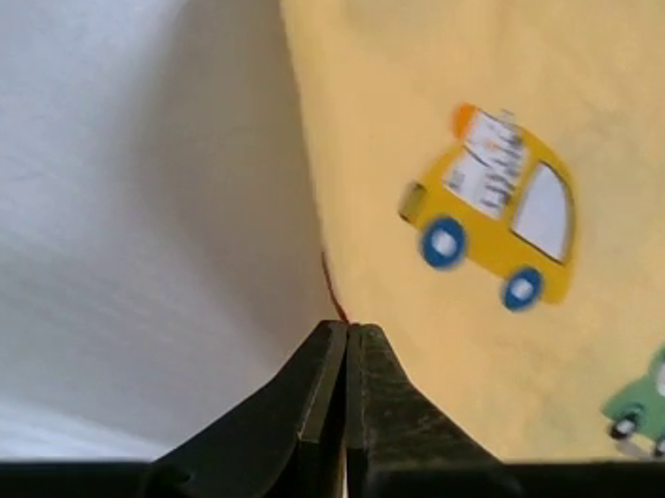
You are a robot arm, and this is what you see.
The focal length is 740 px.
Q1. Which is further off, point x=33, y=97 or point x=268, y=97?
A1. Point x=268, y=97

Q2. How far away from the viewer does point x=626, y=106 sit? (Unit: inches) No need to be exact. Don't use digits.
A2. Eleven inches

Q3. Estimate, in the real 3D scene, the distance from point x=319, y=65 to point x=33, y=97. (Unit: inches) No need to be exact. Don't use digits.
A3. Three inches

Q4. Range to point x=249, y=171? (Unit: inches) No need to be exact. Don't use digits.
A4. Eight inches

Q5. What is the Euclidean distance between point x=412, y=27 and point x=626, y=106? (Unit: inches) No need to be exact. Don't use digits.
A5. Four inches

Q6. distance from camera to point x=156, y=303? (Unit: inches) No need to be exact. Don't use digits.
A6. Eight inches

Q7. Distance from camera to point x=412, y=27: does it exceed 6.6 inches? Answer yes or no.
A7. Yes

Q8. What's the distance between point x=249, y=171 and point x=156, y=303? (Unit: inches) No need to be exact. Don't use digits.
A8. Two inches

